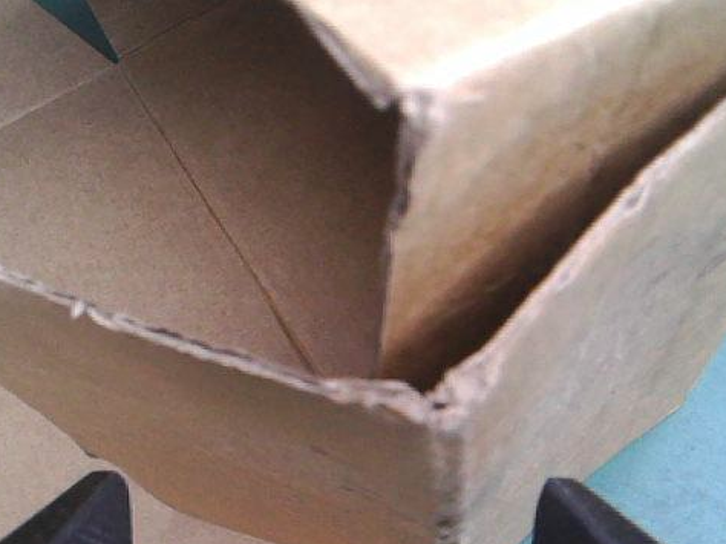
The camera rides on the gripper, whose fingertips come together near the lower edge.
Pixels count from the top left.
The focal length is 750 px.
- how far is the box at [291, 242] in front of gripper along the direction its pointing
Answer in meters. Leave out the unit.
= 0.198
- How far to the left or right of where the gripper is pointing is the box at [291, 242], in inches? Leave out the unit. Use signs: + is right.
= -0.6
